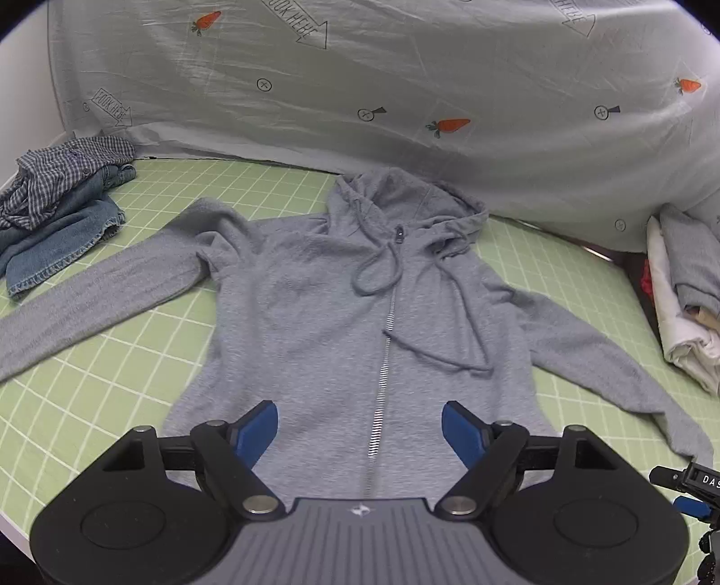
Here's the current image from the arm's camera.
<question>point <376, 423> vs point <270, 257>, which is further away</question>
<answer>Point <270, 257> is deeper.</answer>
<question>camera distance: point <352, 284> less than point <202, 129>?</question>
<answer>yes</answer>
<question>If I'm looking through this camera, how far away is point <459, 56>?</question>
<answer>0.350 metres, roughly.</answer>
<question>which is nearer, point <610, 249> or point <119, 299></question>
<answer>Going with point <119, 299>.</answer>
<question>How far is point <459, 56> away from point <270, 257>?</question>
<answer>It's about 0.397 metres.</answer>
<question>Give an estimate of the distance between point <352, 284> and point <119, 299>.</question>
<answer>They're about 0.270 metres apart.</answer>
